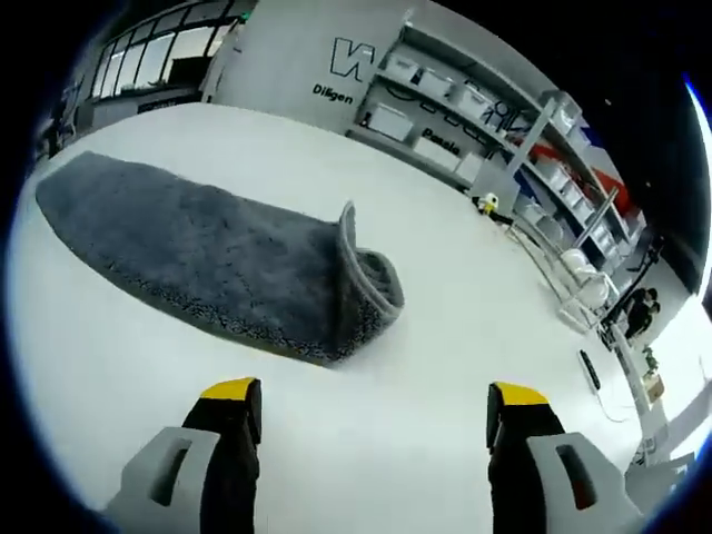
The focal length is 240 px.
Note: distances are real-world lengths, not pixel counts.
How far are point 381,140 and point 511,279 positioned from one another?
70.63 inches

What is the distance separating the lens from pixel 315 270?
21.1 centimetres

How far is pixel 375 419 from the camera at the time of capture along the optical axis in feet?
0.469

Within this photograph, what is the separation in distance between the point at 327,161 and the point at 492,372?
1.693ft

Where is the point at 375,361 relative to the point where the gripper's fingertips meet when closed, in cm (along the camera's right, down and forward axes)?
(-0.7, 1.1, 5.3)

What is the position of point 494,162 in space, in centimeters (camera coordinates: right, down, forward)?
(146.1, -135.0, 224.7)

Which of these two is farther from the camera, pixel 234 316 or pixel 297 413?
pixel 234 316

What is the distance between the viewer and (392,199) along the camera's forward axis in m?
0.466

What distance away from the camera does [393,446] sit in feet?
0.432

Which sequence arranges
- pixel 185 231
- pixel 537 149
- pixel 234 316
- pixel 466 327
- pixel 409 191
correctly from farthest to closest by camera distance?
pixel 537 149
pixel 409 191
pixel 466 327
pixel 185 231
pixel 234 316

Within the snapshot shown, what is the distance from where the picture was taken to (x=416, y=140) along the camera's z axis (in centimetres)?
195.1

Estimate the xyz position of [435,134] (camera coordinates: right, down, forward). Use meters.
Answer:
(0.719, -1.580, 2.167)

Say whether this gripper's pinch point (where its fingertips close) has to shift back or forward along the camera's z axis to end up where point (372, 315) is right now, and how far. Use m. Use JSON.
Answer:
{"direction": "forward", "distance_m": 0.025}

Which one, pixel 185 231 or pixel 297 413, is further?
pixel 185 231

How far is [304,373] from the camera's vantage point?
0.148 metres

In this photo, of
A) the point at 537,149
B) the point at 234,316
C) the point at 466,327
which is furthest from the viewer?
the point at 537,149

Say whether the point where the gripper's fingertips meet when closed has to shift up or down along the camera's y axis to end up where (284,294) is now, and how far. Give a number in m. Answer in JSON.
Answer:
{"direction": "up", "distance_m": 0.042}

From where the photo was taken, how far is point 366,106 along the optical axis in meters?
2.003

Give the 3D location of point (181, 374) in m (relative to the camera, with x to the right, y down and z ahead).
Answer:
(-0.119, 0.061, 0.104)

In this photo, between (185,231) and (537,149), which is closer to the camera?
(185,231)

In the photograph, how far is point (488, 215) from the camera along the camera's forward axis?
858 mm

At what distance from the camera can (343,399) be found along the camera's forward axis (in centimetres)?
14.5

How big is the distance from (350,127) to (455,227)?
5.578 ft

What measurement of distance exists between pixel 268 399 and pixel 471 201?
40.56 inches

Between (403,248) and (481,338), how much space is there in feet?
0.534

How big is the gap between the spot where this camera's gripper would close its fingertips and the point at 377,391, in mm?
44

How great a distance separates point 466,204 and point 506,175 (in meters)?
1.328
